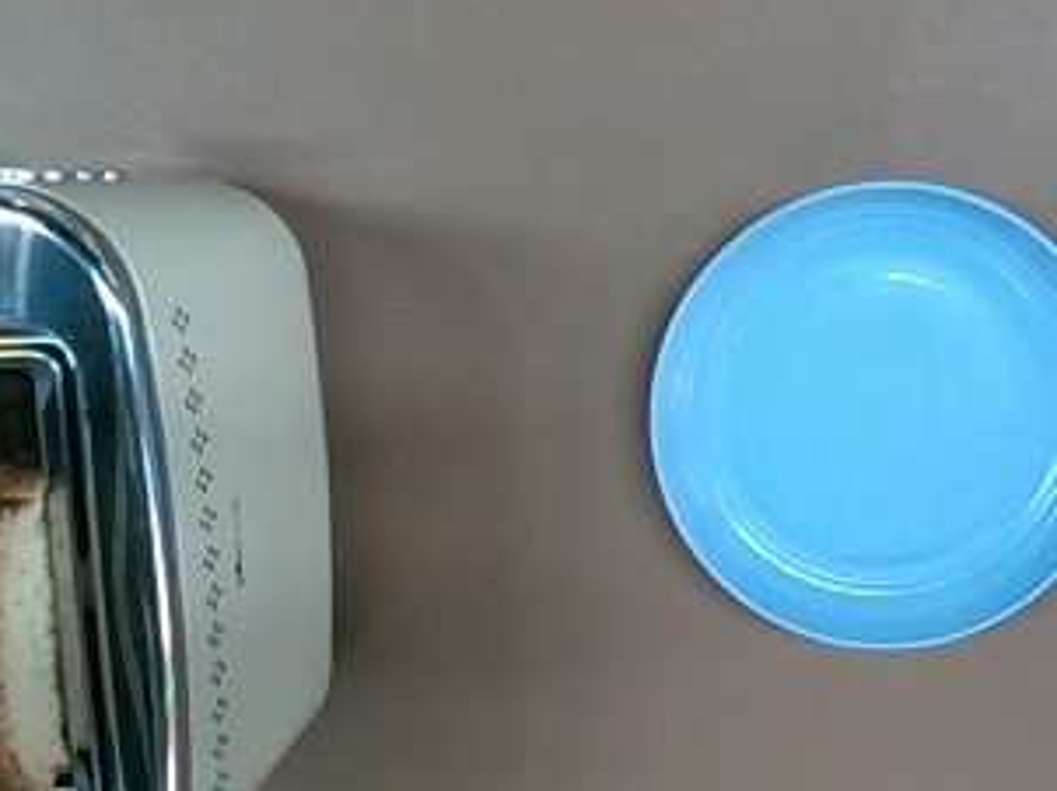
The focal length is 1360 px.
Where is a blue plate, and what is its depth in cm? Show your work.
Location: (887, 390)
Edges: (889, 183), (889, 645)
Apparent size = 645 - 183 = 462 px
Physical size: about 19.7 cm
Depth = focal length * physical size / apparent size = 1360 * 19.7 / 462 = 58.0 cm
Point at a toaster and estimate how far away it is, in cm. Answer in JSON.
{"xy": [96, 327], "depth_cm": 40.2}
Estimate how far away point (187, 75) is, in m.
0.57
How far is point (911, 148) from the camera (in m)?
0.57
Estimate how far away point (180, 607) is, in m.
0.42
